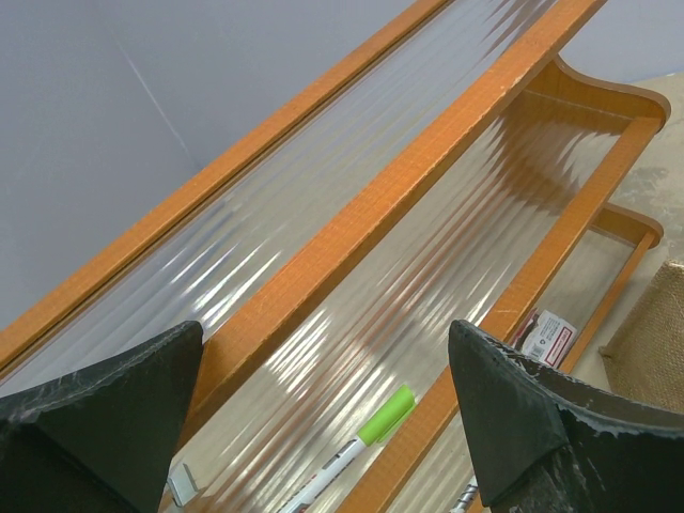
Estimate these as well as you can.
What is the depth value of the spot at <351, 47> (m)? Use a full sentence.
In this image, the depth of the spot at <351, 47> is roughly 0.568 m.
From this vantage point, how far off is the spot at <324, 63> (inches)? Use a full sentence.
The camera sees the spot at <324, 63> at a depth of 23.0 in.
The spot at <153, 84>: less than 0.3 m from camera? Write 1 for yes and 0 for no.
0
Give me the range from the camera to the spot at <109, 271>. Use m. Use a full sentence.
The estimated depth of the spot at <109, 271> from the camera is 0.185 m.
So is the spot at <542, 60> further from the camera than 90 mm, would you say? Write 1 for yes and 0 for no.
1
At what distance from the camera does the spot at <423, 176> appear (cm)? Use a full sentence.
Along the camera's viewing axis, the spot at <423, 176> is 17.7 cm out.
